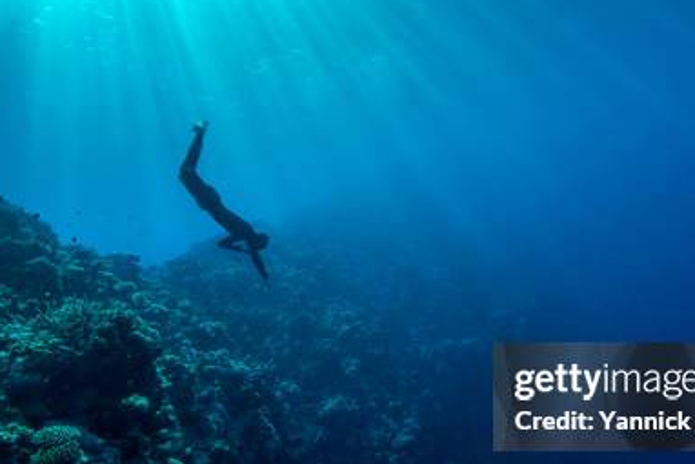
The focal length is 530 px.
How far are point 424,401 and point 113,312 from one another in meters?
13.9

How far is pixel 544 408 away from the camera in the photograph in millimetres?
7078

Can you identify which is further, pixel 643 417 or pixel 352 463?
pixel 352 463

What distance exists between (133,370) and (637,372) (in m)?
7.94

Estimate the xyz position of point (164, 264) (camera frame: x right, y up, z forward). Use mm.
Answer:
(-9470, -1838, 28563)

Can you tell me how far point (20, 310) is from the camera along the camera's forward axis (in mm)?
11996

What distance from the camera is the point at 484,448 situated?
64.6 ft

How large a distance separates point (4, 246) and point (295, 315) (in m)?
11.0

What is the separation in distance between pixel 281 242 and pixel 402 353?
47.0ft

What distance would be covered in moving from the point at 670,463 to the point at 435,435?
1703cm

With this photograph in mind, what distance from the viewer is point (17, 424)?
23.0 ft

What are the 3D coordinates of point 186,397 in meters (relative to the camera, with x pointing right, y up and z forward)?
(-3.53, -3.71, 11.79)

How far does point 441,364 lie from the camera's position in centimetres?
2199

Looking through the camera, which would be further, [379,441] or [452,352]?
[452,352]

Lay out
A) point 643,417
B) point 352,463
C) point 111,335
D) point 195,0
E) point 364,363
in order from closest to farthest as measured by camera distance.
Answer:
point 643,417 → point 111,335 → point 352,463 → point 364,363 → point 195,0

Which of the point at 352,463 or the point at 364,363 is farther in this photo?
the point at 364,363

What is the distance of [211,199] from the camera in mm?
12401

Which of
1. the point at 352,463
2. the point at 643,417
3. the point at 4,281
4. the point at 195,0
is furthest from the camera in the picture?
the point at 195,0

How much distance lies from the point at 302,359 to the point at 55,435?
1370 cm

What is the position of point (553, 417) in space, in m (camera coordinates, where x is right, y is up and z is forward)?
(2.94, -2.64, 7.06)

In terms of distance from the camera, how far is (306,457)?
15.9 m

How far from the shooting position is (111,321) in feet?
29.6

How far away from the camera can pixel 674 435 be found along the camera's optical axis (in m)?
6.70
